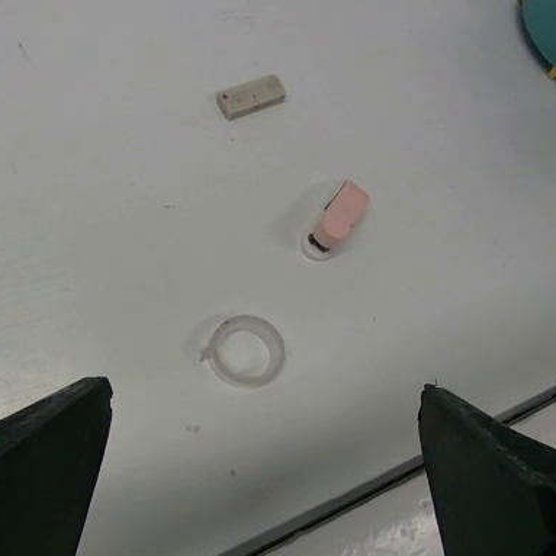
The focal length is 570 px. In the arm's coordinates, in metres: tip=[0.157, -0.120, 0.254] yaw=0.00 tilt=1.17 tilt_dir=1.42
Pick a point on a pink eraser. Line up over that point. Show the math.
Pink eraser: pixel (347, 205)
Going straight down, the gripper lands at: (154, 445)
Error right in the picture: about 0.125 m
Error up in the picture: about 0.176 m
Picture right, in the arm's axes = (cos(yaw), sin(yaw)) = (cos(0.00), sin(0.00)) = (1.000, 0.000)
Picture up, in the arm's axes = (-sin(yaw), cos(yaw)) = (0.000, 1.000)
Move = error right * picture right + error up * picture up = 0.125 * (1.000, 0.000) + 0.176 * (0.000, 1.000) = (0.125, 0.176) m
New position = tip + move = (0.157, -0.120) + (0.125, 0.176) = (0.282, 0.056) m
Length of the move = sqrt(0.125^2 + 0.176^2) = 0.216 m
Lined up to begin with (within 0.02 m)? 0.216 >= 0.02, so no
